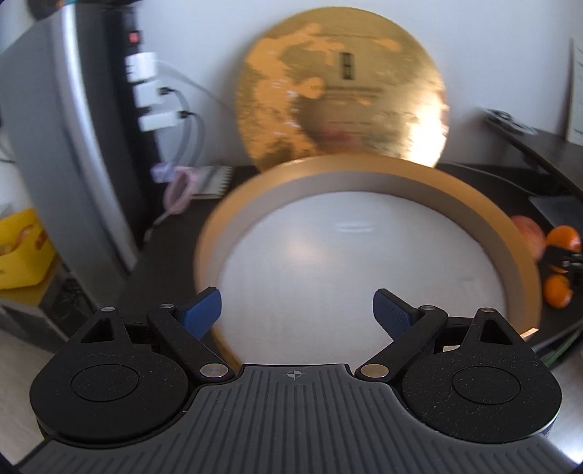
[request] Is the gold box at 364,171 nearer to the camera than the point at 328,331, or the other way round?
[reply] point at 328,331
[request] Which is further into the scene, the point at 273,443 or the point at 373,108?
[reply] point at 373,108
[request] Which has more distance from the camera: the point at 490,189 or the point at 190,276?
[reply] point at 490,189
